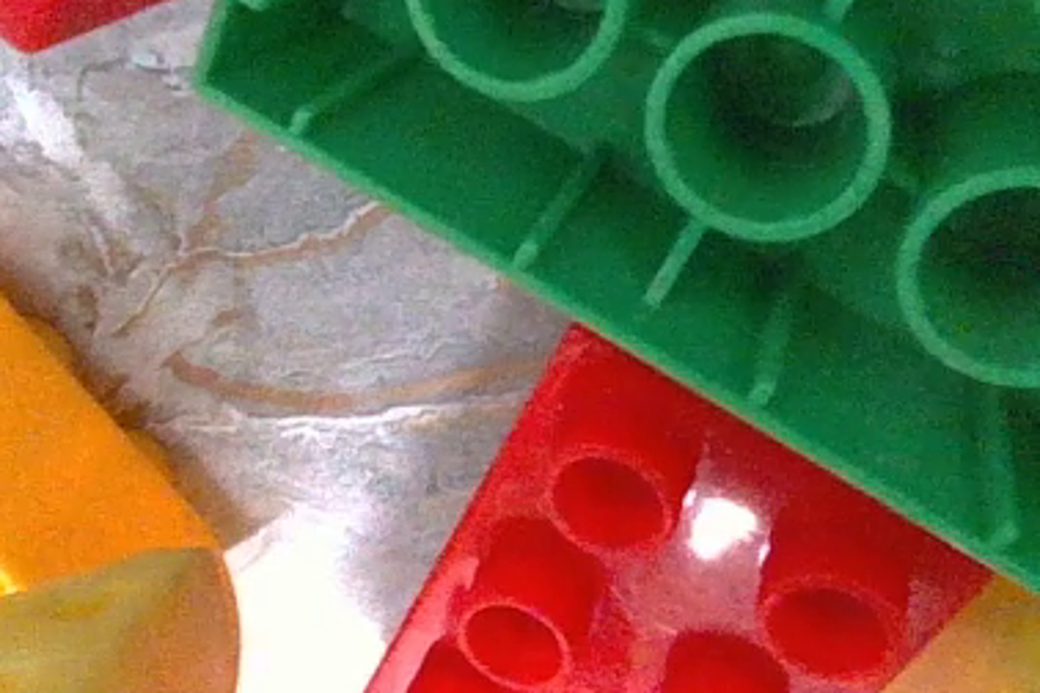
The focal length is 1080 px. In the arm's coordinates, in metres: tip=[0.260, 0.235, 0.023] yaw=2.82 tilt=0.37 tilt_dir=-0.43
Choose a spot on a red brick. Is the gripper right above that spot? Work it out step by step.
Red brick: at (617, 658)
Going straight down, the gripper lands at: (549, 597)
Error right in the picture: about 0.009 m
Error up in the picture: about 0.006 m (measured parallel to the ground, though from here the point appears below the landing spot)
Picture right, in the arm's axes = (cos(yaw), sin(yaw)) = (cos(2.82), sin(2.82)) = (-0.949, 0.316)
Picture up, in the arm's axes = (-sin(yaw), cos(yaw)) = (-0.316, -0.949)
Move = error right * picture right + error up * picture up = 0.009 * (-0.949, 0.316) + 0.006 * (-0.316, -0.949) = (-0.010, -0.003) m
New position = tip + move = (0.260, 0.235) + (-0.010, -0.003) = (0.250, 0.232) m
Length of the move = sqrt((-0.010)^2 + (-0.003)^2) = 0.010 m
Lined up (within 0.02 m)? 0.010 < 0.02, so yes
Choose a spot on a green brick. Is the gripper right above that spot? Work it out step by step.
Green brick: at (810, 163)
Going straight down, the gripper lands at: (549, 597)
Error right in the picture: about 0.020 m
Error up in the picture: about 0.046 m
Picture right, in the arm's axes = (cos(yaw), sin(yaw)) = (cos(2.82), sin(2.82)) = (-0.949, 0.316)
Picture up, in the arm's axes = (-sin(yaw), cos(yaw)) = (-0.316, -0.949)
Move = error right * picture right + error up * picture up = 0.020 * (-0.949, 0.316) + 0.046 * (-0.316, -0.949) = (-0.034, -0.037) m
New position = tip + move = (0.260, 0.235) + (-0.034, -0.037) = (0.226, 0.198) m
Length of the move = sqrt((-0.034)^2 + (-0.037)^2) = 0.050 m
Lined up (within 0.02 m)? 0.050 >= 0.02, so no
